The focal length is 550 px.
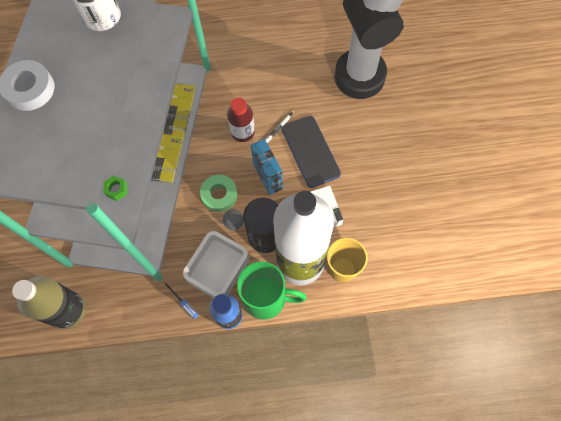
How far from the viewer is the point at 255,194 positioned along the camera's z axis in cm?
107.0

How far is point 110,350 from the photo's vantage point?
6.156 feet

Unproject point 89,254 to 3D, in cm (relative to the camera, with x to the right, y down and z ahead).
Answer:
(-35.3, 8.2, 102.2)

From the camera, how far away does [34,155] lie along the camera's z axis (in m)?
0.698

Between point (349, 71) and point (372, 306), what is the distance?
18.38 inches

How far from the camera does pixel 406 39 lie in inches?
46.78

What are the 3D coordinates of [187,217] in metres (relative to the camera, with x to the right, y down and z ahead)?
(-0.178, 0.014, 1.055)

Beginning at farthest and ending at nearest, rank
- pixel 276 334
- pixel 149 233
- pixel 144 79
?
1. pixel 276 334
2. pixel 149 233
3. pixel 144 79

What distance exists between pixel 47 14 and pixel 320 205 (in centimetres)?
46.7

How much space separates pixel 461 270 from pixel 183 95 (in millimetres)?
641

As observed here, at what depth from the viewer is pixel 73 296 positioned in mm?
946

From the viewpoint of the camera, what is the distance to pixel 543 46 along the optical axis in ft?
3.860

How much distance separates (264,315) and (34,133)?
1.533 feet

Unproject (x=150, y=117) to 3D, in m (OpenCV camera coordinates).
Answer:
(-0.215, -0.154, 0.917)

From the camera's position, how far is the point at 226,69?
1169 millimetres

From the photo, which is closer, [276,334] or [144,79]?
[144,79]

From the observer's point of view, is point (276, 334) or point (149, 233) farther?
point (276, 334)

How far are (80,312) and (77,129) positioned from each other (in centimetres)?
39.9

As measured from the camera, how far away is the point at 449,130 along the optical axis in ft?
3.644

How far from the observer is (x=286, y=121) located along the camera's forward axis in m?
1.118

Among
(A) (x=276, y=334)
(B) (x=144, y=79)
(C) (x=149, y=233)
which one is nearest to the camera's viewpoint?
(B) (x=144, y=79)

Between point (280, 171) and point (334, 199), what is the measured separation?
121mm
